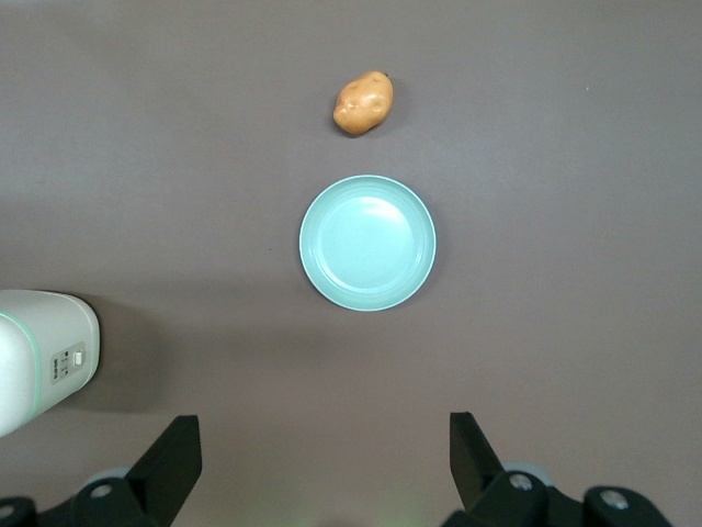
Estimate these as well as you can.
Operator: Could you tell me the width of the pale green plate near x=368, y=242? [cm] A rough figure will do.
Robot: I'd say 20 cm.
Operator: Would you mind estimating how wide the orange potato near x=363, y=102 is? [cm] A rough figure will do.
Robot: Just about 9 cm.
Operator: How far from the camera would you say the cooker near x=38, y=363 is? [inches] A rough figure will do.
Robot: Its depth is about 21 in.
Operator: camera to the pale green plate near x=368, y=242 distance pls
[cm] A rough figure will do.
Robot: Estimated at 63 cm.
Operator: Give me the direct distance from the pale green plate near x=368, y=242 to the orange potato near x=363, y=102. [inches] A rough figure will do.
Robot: Close to 8 in.
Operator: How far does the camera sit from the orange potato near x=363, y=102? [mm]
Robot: Estimated at 563 mm.
